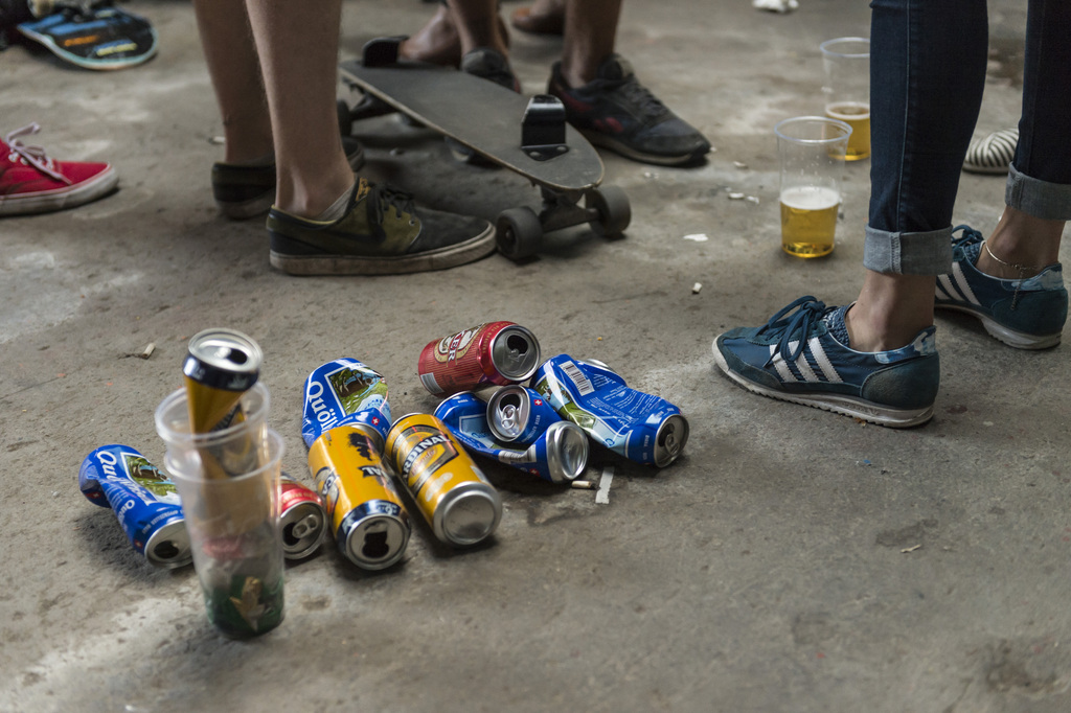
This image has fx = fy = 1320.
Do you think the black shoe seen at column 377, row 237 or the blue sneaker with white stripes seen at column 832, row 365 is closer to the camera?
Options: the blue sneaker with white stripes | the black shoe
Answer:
the blue sneaker with white stripes
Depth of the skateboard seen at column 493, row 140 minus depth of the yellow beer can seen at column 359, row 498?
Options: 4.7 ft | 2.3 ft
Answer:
2.3 ft
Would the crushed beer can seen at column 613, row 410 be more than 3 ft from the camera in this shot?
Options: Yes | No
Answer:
Yes
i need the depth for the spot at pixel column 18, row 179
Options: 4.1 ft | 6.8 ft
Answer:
6.8 ft
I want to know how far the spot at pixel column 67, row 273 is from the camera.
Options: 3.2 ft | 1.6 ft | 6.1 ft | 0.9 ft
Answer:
6.1 ft
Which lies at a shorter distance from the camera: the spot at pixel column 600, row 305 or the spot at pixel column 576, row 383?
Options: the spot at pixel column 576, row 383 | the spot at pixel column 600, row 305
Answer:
the spot at pixel column 576, row 383
